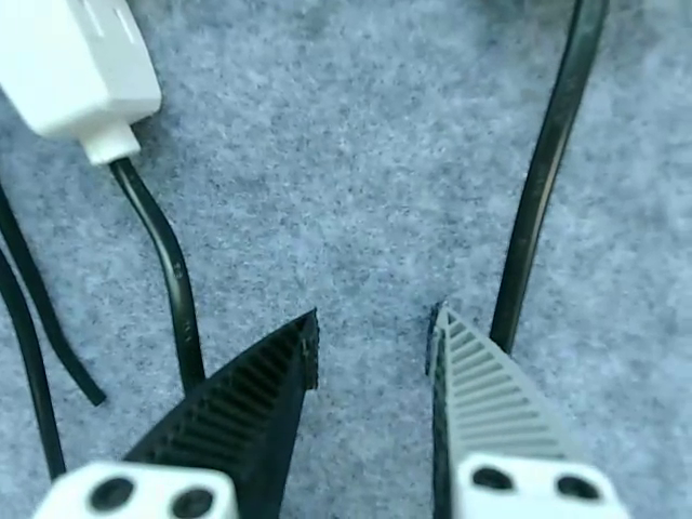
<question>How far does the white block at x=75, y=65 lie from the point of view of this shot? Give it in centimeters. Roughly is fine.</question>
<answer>9 cm</answer>
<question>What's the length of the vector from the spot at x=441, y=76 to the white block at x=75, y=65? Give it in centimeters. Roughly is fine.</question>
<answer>7 cm</answer>
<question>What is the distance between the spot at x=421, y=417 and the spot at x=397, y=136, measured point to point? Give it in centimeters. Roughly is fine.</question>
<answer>7 cm</answer>
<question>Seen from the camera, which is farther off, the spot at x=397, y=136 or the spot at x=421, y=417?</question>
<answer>the spot at x=421, y=417</answer>
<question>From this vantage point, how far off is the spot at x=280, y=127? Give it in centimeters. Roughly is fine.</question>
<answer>11 cm</answer>
